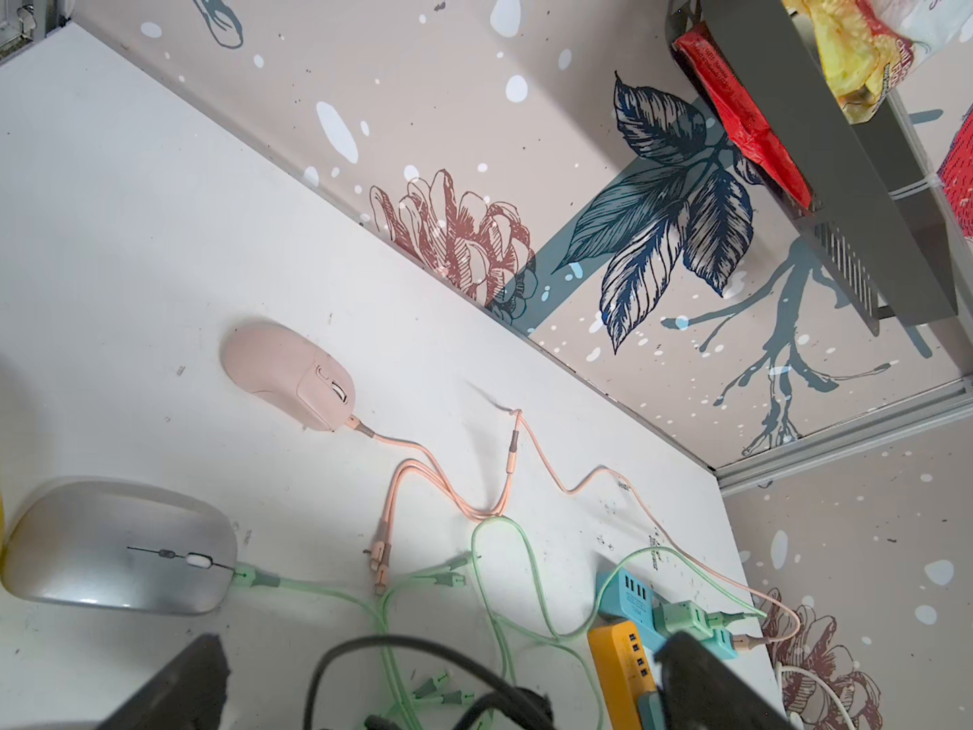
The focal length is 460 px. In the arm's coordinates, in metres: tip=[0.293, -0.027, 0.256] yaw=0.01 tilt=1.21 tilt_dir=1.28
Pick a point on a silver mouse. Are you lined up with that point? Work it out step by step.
Silver mouse: pixel (126, 546)
Where the gripper would land, going straight down: (166, 716)
Offset right in the picture ≈ -0.048 m
Offset up in the picture ≈ 0.072 m
Picture right, in the arm's axes = (cos(yaw), sin(yaw)) = (cos(0.01), sin(0.01)) = (1.000, 0.010)
Picture up, in the arm's axes = (-sin(yaw), cos(yaw)) = (-0.010, 1.000)
Move = offset right · picture right + offset up · picture up = -0.048 · (1.000, 0.010) + 0.072 · (-0.010, 1.000) = (-0.049, 0.072) m
New position = tip + move = (0.293, -0.027) + (-0.049, 0.072) = (0.244, 0.045) m
Distance to move = √((-0.049)² + 0.072²) = 0.087 m
Lined up (within 0.02 m)? 0.087 ≥ 0.02, so no
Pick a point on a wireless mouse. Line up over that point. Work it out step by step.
Wireless mouse: pixel (275, 363)
Where the gripper would land, going straight down: (166, 716)
Offset right in the picture ≈ 0.000 m
Offset up in the picture ≈ 0.210 m
Picture right, in the arm's axes = (cos(yaw), sin(yaw)) = (cos(0.01), sin(0.01)) = (1.000, 0.010)
Picture up, in the arm's axes = (-sin(yaw), cos(yaw)) = (-0.010, 1.000)
Move = offset right · picture right + offset up · picture up = 0.000 · (1.000, 0.010) + 0.210 · (-0.010, 1.000) = (-0.002, 0.210) m
New position = tip + move = (0.293, -0.027) + (-0.002, 0.210) = (0.291, 0.183) m
Distance to move = √((-0.002)² + 0.210²) = 0.210 m
Already lined up (within 0.02 m)? 0.210 ≥ 0.02, so no
